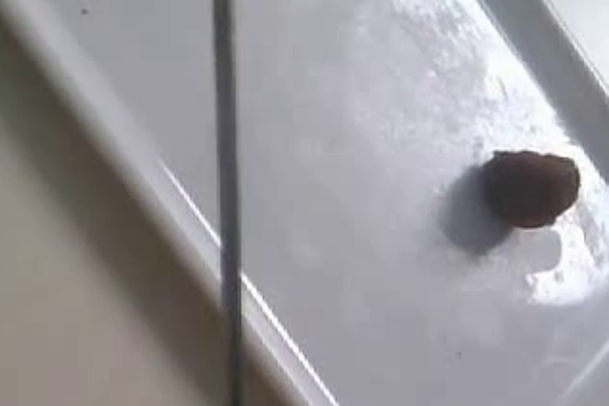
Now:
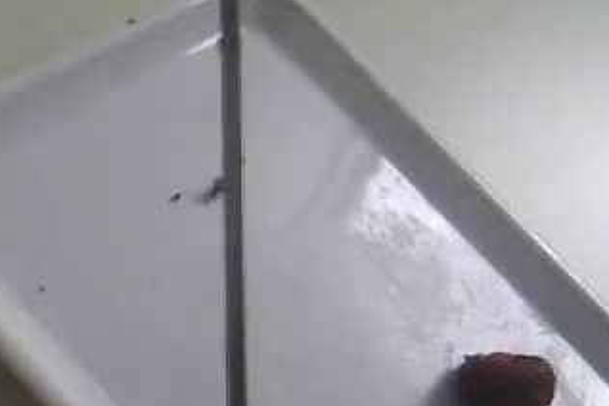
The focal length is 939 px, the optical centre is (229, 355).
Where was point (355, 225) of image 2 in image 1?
[401, 1]
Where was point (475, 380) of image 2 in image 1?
[501, 175]
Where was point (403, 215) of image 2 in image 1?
[448, 0]
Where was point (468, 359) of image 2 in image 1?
[497, 154]
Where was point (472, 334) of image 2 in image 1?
[501, 132]
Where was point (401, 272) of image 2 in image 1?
[441, 59]
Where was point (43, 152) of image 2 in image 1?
out of view
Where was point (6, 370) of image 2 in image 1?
[46, 89]
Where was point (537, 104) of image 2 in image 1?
out of view
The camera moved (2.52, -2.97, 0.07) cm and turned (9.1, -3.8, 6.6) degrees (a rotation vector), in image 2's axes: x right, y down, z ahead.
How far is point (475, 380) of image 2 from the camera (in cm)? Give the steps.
In image 1: (501, 175)
Lens distortion: small
Corrected for the turn = (501, 175) rotated by (-9.1, 3.8, -6.6) degrees = (549, 290)
Parallax in y = 290 - 380 = -90 px
Pixels from centre = 290 - 355 = -65 px
Depth = (focal length · move down - pixels from centre · move ahead) / parallax = (939 · (-2.97) - (-65) · 0.07) / (-90) = (-2788.83 - (-4.55)) / (-90) = -2784.28 / (-90) = 30.9 cm
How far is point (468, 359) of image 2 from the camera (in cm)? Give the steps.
In image 1: (497, 154)
Lens distortion: small
Corrected for the turn = (497, 154) rotated by (-9.1, 3.8, -6.6) degrees = (542, 271)
Parallax in y = 271 - 359 = -88 px
Pixels from centre = 271 - 355 = -84 px
Depth = (focal length · move down - pixels from centre · move ahead) / parallax = (939 · (-2.97) - (-84) · 0.07) / (-88) = (-2788.83 - (-5.88)) / (-88) = -2782.95 / (-88) = 31.6 cm
